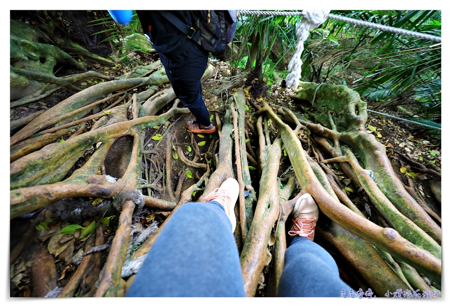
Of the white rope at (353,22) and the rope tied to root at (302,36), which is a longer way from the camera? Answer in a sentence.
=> Between the white rope at (353,22) and the rope tied to root at (302,36), the one lying at greater depth is the rope tied to root.
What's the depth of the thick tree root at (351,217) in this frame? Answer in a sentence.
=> The z-distance from the camera to the thick tree root at (351,217) is 100.8 cm.
